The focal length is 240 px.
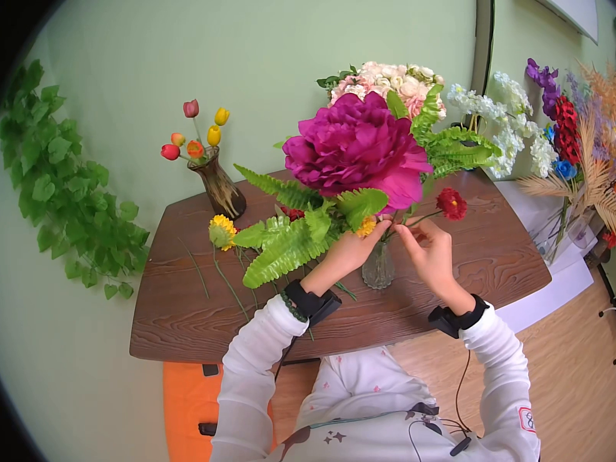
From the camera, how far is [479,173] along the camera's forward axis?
0.633 m

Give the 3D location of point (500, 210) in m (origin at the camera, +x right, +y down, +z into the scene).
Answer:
(0.547, -0.067, 0.513)

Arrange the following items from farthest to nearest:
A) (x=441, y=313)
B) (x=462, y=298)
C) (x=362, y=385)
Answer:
(x=362, y=385) → (x=441, y=313) → (x=462, y=298)

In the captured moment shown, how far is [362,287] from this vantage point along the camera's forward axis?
0.484 meters

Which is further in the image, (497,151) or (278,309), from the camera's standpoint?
(278,309)

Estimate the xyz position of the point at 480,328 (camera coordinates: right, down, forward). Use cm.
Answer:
(25.0, 14.3, 25.8)

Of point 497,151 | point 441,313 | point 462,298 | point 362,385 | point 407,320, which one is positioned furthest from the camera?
point 362,385

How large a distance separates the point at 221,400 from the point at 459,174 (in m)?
0.896

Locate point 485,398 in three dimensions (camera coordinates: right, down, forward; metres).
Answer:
(0.261, 0.254, 0.211)

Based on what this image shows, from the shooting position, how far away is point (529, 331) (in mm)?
776

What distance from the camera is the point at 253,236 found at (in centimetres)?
28.1

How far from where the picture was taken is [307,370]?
1020mm

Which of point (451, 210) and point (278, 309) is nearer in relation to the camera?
point (451, 210)

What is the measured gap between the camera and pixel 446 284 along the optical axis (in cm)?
28.0

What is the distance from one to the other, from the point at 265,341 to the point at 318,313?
0.306 feet

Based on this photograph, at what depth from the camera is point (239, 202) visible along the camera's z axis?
670 mm

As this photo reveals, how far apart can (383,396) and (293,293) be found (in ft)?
1.144

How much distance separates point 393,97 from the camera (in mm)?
230

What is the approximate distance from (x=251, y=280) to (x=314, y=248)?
0.074 metres

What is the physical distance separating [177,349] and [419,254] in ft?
1.870

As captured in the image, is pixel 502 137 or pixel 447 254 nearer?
pixel 447 254

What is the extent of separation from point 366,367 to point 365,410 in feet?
0.393

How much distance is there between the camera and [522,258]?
408 mm
